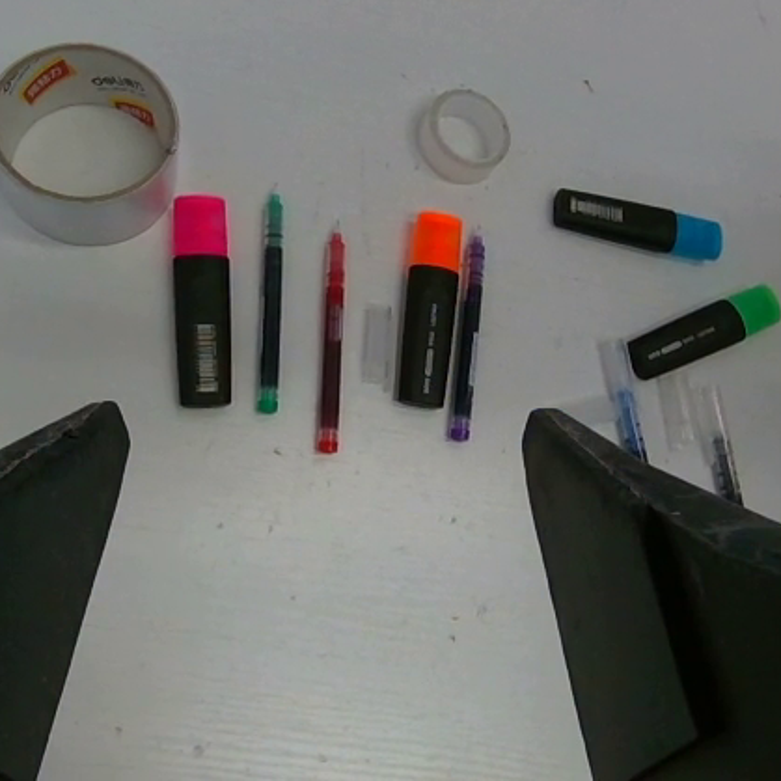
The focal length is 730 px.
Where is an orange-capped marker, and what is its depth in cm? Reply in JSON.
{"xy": [433, 273], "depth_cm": 38.2}
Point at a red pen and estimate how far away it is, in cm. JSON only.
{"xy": [334, 287], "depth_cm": 37.5}
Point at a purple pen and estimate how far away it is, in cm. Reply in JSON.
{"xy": [476, 254], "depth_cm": 40.3}
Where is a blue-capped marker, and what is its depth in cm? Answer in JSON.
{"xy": [616, 220], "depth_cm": 42.4}
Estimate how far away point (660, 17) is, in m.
0.501
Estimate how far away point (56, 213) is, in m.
0.327
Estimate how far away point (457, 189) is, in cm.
42.0
